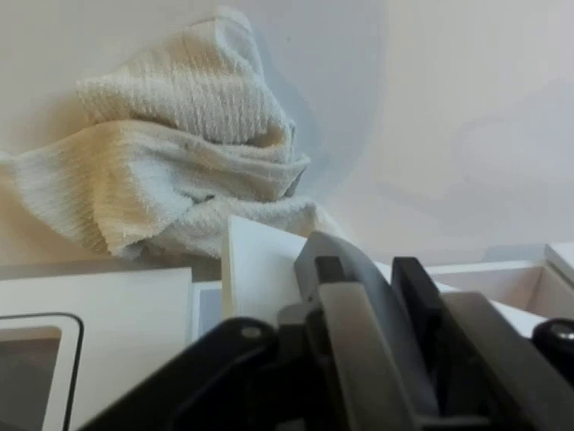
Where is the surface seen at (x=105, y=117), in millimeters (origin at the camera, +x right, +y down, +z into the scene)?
(-113, -61, 347)

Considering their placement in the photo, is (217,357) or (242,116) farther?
(242,116)

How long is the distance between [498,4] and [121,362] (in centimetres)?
32.7

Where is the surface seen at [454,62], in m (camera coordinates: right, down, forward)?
(0.116, -0.106, 0.393)

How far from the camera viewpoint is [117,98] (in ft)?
1.100

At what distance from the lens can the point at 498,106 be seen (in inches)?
16.17

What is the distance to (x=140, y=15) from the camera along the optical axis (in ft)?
1.162

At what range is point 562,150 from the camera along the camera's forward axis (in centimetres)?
43.2

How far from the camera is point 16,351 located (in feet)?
1.038

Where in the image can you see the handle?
[361,267]

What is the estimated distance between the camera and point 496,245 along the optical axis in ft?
1.512

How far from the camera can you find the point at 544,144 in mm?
428

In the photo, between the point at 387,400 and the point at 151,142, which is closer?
the point at 387,400

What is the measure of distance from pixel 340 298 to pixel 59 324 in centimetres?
23.4

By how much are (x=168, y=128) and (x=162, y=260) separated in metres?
0.106

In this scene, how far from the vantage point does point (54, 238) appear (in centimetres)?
40.5

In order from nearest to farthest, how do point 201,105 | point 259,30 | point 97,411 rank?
point 97,411 < point 201,105 < point 259,30

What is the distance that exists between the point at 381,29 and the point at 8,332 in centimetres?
29.8
